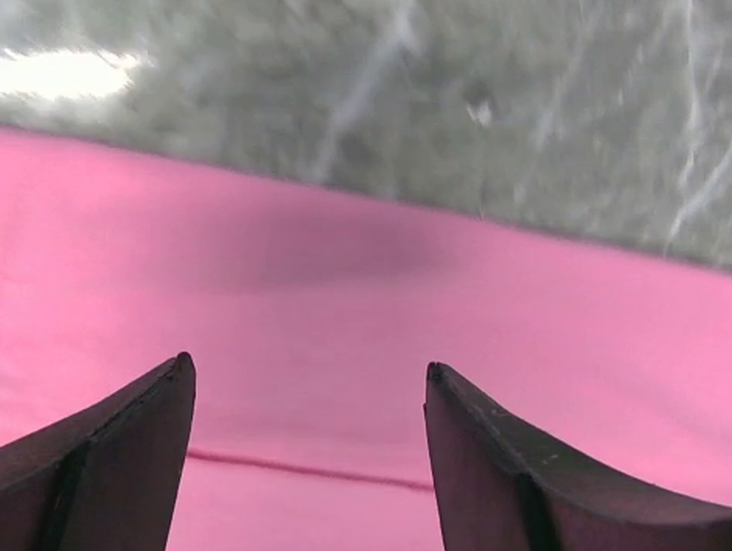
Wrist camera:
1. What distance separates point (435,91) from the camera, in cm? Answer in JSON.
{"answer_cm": 21.8}
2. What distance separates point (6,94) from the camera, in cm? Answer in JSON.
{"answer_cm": 18.0}
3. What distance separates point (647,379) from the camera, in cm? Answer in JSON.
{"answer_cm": 28.0}
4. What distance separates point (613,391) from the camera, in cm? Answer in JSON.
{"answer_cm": 27.6}
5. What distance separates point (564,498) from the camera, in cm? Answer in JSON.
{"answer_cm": 6.8}
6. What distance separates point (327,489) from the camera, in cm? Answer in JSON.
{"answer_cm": 24.9}
